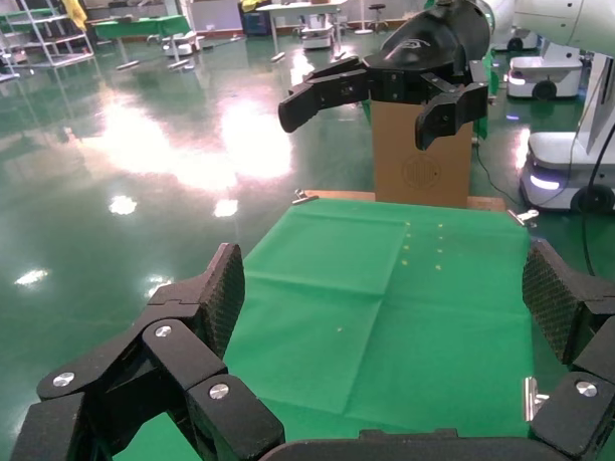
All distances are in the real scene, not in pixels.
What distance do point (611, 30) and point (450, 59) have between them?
32.0 cm

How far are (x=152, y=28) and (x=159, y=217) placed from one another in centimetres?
479.6

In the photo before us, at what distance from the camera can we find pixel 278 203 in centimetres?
279.6

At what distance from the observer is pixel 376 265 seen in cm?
90.6

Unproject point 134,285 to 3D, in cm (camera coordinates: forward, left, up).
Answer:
(222.8, 83.6, -27.0)

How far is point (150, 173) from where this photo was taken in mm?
3306

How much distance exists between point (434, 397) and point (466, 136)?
1282 millimetres

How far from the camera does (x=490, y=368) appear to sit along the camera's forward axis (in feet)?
2.15

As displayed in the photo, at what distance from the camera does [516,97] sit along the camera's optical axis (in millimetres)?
3828

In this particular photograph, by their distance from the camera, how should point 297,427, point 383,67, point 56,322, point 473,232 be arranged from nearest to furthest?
point 383,67, point 297,427, point 473,232, point 56,322

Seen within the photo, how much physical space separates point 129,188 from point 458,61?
3082 millimetres

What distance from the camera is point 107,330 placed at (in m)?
1.98

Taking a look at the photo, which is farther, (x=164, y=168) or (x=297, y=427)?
(x=164, y=168)

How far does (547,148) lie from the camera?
2.07 metres

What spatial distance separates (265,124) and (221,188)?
1241 millimetres

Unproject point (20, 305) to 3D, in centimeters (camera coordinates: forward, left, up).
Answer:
(218.3, 133.1, -35.3)

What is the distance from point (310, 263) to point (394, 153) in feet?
3.22

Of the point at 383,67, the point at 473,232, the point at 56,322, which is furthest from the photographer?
the point at 56,322

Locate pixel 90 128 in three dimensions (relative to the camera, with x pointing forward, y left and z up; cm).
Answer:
(420.9, 195.7, 93.6)

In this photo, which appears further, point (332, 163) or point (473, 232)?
point (332, 163)

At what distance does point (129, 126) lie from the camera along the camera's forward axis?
4.18 meters

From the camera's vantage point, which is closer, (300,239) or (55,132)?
(300,239)

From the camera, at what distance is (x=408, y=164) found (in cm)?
178.4
